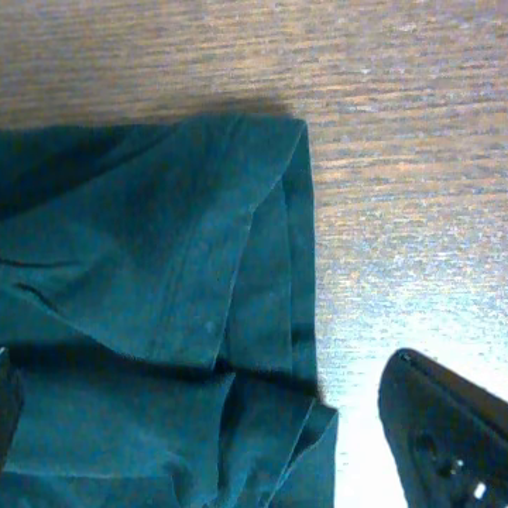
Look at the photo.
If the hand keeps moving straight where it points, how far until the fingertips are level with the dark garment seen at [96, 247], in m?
About 0.083 m.
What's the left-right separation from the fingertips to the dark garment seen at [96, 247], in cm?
Left 3.8 cm.
